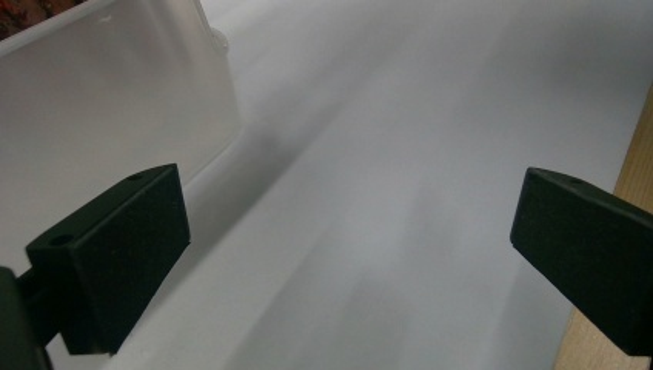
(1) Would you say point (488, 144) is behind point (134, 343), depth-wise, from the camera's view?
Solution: Yes.
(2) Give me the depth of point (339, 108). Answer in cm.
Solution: 19.9
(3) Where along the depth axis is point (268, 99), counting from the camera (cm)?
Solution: 20.7
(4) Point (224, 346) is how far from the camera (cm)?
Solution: 12.8
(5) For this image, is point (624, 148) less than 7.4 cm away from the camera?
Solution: No.
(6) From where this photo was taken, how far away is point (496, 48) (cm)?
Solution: 22.1
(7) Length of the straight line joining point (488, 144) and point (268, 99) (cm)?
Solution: 12.9
